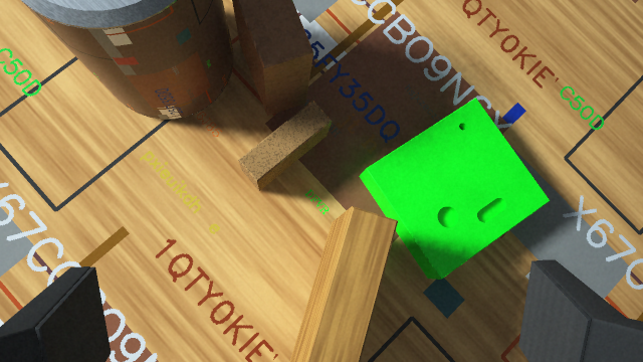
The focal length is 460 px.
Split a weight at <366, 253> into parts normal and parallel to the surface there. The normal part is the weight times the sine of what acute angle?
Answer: 90°
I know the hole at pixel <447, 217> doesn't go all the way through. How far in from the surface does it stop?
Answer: 4 millimetres
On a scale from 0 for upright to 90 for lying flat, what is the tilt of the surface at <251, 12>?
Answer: 90°
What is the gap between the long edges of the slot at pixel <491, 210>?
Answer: 7 millimetres
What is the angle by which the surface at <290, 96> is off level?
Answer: 90°
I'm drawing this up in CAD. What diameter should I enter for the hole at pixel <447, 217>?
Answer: 11 millimetres
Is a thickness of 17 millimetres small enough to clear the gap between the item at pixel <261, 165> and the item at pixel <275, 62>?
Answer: nope
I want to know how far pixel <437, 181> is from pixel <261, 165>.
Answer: 94 millimetres
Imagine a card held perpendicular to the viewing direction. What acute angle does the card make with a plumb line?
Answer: 79°
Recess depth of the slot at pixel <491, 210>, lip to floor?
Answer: 3 millimetres
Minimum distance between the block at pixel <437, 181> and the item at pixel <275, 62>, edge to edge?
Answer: 53 millimetres
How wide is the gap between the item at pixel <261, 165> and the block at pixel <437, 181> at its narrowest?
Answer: 30 millimetres
